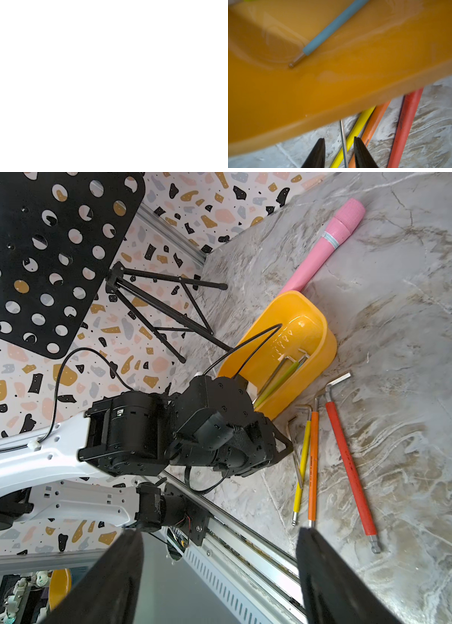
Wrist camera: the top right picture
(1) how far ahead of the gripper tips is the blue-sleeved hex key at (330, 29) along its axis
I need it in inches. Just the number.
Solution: 1.0
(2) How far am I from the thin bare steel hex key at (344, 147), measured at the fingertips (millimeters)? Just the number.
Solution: 35
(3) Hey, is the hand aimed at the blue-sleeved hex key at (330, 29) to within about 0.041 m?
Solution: no
